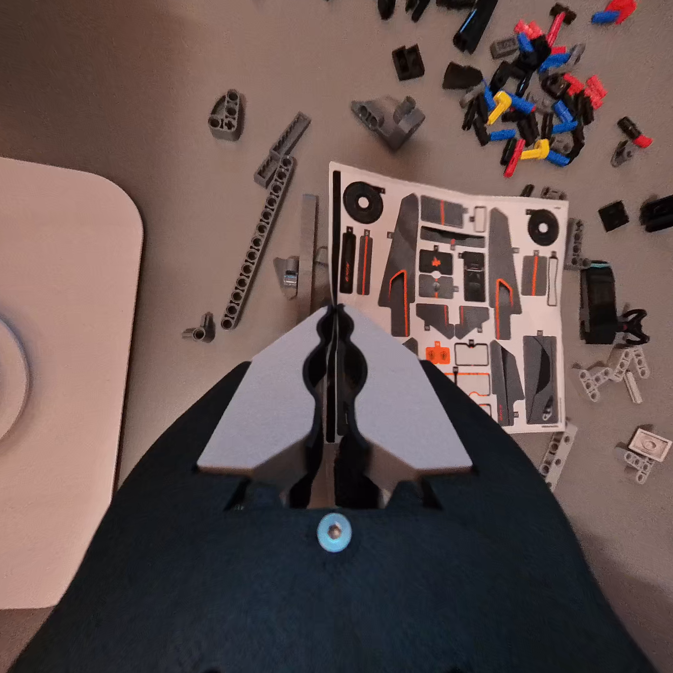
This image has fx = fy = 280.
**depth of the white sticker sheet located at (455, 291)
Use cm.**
18 centimetres

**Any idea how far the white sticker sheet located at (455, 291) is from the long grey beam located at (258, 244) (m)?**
0.12 metres

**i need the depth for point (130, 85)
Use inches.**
6 inches

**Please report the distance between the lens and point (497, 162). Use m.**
0.18 metres

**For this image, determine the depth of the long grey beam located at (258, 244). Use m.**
0.16 metres

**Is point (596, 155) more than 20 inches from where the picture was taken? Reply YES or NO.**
NO

